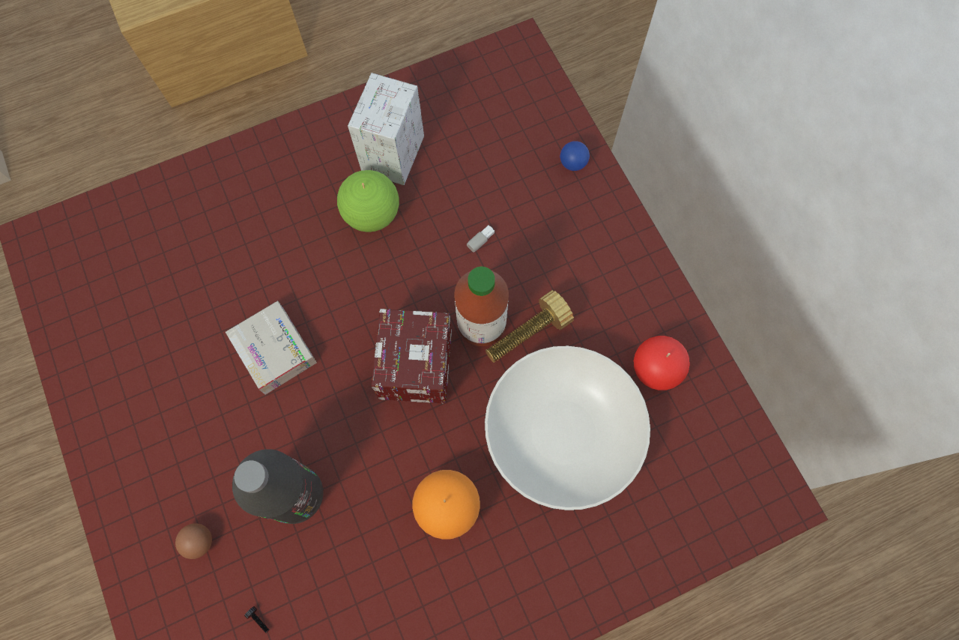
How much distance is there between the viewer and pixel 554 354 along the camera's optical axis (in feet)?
3.068

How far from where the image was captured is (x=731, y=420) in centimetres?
94.8

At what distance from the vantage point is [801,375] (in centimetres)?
133.0

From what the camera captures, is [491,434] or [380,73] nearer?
[491,434]

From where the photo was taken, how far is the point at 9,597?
63.00 inches

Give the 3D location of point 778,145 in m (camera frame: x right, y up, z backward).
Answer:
(0.436, 0.255, -1.112)

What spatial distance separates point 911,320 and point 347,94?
0.829 m

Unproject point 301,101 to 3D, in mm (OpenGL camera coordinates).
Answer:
(-461, 566, -1976)

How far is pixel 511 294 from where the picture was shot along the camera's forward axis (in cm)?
100.1

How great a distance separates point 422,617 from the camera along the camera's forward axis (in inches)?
34.57

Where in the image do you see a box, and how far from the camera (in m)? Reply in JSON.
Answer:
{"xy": [270, 348], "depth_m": 0.949}

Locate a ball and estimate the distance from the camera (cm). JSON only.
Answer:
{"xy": [193, 541], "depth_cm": 86.8}

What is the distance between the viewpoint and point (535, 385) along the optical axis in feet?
3.115

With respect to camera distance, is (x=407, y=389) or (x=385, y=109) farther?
(x=385, y=109)

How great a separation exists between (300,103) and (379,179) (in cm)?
111.8

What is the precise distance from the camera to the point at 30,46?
2033mm

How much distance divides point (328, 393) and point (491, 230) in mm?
302

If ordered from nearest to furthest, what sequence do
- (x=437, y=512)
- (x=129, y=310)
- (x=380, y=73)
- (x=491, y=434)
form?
(x=437, y=512) < (x=491, y=434) < (x=129, y=310) < (x=380, y=73)

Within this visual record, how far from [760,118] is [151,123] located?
1520 mm
